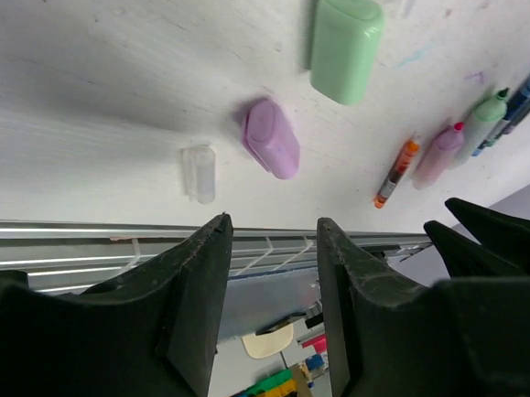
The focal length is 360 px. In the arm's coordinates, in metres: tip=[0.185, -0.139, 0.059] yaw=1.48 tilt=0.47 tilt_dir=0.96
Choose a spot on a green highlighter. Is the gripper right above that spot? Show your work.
Green highlighter: pixel (351, 20)
Spot straight below the gripper: (232, 134)
Error right in the picture ~ 0.044 m
Error up in the picture ~ 0.062 m
Picture right, in the arm's axes = (cos(yaw), sin(yaw)) = (cos(1.48), sin(1.48)) = (0.091, 0.996)
Picture up, in the arm's axes = (-sin(yaw), cos(yaw)) = (-0.996, 0.091)
Move = error right * picture right + error up * picture up = 0.044 * (0.091, 0.996) + 0.062 * (-0.996, 0.091) = (-0.058, 0.049) m
Target = tip + move = (0.185, -0.139) + (-0.058, 0.049) = (0.127, -0.090) m
Distance to move = sqrt((-0.058)**2 + 0.049**2) = 0.076 m
Lined up (within 0.02 m)? 0.076 >= 0.02, so no
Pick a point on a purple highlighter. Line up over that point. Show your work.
Purple highlighter: pixel (269, 139)
Spot straight below the gripper: (232, 134)
Error right in the picture ~ 0.012 m
Error up in the picture ~ 0.015 m
Picture right, in the arm's axes = (cos(yaw), sin(yaw)) = (cos(1.48), sin(1.48)) = (0.091, 0.996)
Picture up, in the arm's axes = (-sin(yaw), cos(yaw)) = (-0.996, 0.091)
Move = error right * picture right + error up * picture up = 0.012 * (0.091, 0.996) + 0.015 * (-0.996, 0.091) = (-0.014, 0.013) m
Target = tip + move = (0.185, -0.139) + (-0.014, 0.013) = (0.171, -0.126) m
Distance to move = sqrt((-0.014)**2 + 0.013**2) = 0.019 m
Lined up before moving (within 0.02 m)? 0.019 < 0.02, so yes
